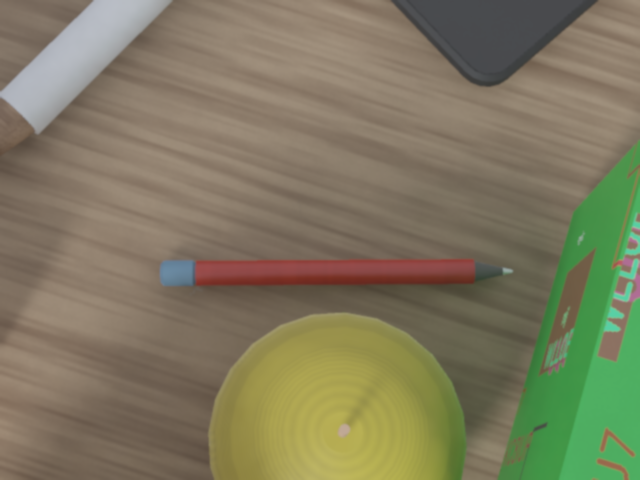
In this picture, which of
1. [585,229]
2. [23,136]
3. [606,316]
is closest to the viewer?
[606,316]

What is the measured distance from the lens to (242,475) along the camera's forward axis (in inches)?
13.18

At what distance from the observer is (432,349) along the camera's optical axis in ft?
1.306

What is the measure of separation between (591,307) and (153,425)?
0.459 ft

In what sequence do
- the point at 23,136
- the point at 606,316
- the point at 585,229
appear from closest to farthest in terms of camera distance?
the point at 606,316 → the point at 585,229 → the point at 23,136

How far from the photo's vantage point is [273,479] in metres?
0.329

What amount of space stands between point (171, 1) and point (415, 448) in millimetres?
169

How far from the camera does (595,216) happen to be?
1.192 ft

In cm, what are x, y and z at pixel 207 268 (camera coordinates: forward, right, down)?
(39.4, -3.4, 0.9)

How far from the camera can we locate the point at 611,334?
0.305 metres

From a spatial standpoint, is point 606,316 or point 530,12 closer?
point 606,316

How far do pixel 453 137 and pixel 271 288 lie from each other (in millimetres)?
75

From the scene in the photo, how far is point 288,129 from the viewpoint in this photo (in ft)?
1.352

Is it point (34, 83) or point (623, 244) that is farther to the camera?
point (34, 83)

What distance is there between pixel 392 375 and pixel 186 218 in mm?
101

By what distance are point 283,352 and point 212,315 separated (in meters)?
0.062

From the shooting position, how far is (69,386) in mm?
392

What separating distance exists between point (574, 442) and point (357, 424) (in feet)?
0.186

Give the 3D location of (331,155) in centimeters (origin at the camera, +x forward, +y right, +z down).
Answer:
(41.1, 0.4, -2.7)

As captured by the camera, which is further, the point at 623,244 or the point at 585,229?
the point at 585,229

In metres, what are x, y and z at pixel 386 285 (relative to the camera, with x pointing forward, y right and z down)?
(0.402, 0.021, 0.014)

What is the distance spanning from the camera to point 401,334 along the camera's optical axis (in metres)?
0.352

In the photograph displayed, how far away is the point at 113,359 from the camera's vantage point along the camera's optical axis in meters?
0.394
